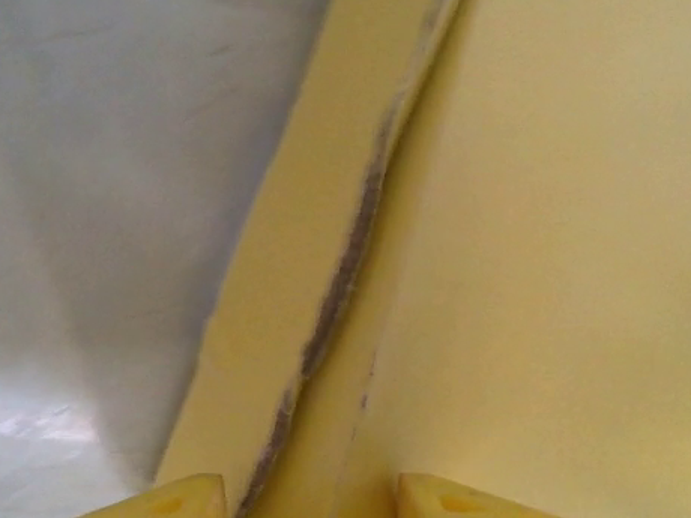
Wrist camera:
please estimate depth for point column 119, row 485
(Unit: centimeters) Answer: I'd say 12.0 centimeters.
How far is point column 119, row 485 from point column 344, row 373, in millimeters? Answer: Roughly 63 millimeters.
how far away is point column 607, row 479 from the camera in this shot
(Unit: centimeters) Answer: The depth is 14.6 centimeters.
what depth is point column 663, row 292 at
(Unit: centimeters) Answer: Roughly 14.5 centimeters from the viewpoint.
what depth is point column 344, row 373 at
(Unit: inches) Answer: About 3.6 inches from the camera.
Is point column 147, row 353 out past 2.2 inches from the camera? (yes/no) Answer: Yes
